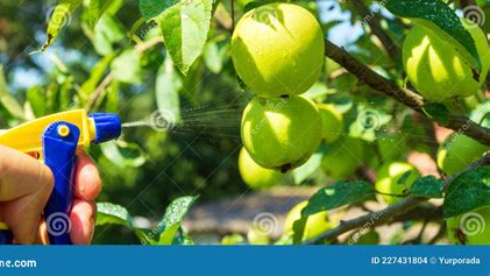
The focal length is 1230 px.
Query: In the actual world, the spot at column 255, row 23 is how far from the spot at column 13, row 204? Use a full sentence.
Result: A straight line from the spot at column 255, row 23 to the spot at column 13, row 204 would be 7.5 inches long.
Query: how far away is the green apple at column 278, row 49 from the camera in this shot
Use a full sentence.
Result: The camera is separated from the green apple at column 278, row 49 by 30.7 inches.
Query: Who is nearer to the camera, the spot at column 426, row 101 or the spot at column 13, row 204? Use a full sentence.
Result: In the depth comparison of the spot at column 426, row 101 and the spot at column 13, row 204, the closer one is the spot at column 13, row 204.
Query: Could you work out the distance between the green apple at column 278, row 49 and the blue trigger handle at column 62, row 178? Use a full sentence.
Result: The estimated distance from the blue trigger handle at column 62, row 178 to the green apple at column 278, row 49 is 6.4 inches.
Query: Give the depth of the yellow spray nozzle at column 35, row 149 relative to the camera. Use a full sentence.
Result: The range from the camera to the yellow spray nozzle at column 35, row 149 is 31.5 inches.
